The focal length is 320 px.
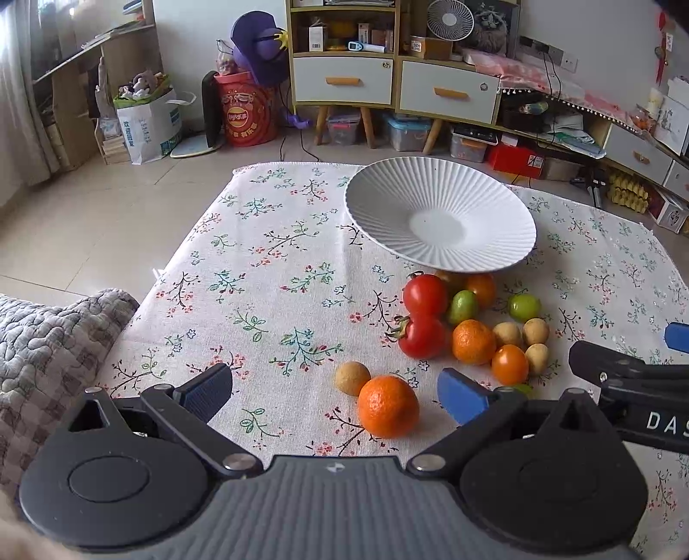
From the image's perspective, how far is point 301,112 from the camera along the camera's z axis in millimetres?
1127

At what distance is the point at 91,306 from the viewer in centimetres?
24.6

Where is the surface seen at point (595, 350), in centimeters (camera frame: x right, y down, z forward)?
(12.3, 2.7, 11.3)

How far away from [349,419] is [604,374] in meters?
0.163

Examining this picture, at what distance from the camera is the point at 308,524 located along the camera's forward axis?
43 millimetres

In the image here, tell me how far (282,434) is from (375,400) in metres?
0.071

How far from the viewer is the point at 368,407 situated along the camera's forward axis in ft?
0.610

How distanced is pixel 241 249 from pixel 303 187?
0.430 feet

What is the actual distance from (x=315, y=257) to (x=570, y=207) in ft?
1.306

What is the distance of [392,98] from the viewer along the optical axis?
3.177 feet

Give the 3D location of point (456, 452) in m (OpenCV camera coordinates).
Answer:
(0.027, 0.035, 0.062)

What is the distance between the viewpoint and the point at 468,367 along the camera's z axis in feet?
0.760

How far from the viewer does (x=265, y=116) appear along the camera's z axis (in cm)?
115.1

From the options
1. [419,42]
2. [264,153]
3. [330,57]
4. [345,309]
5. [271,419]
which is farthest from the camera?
[264,153]

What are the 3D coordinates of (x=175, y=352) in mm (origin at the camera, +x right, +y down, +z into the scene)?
(-134, 48, 245)

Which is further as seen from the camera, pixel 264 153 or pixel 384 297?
pixel 264 153

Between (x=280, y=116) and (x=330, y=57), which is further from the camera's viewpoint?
(x=280, y=116)

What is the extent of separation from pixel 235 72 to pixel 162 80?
38.5cm

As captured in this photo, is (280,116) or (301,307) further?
(280,116)

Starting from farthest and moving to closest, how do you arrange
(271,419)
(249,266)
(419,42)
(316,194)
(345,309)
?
(419,42)
(316,194)
(249,266)
(345,309)
(271,419)

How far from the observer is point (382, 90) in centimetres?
95.0

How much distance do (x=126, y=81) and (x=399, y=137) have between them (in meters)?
1.304

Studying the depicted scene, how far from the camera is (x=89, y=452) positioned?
50 millimetres
